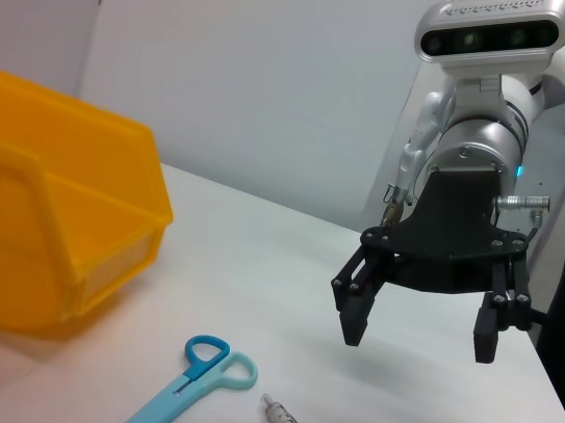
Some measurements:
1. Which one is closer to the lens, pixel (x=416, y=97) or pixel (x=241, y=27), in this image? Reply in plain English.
Closer: pixel (x=241, y=27)
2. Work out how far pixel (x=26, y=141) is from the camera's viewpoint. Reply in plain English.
The camera is 48.8 centimeters from pixel (x=26, y=141).
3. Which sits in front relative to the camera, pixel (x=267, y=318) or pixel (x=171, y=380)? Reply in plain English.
Going with pixel (x=171, y=380).
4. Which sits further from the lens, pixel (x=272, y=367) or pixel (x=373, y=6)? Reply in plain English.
Pixel (x=373, y=6) is further.
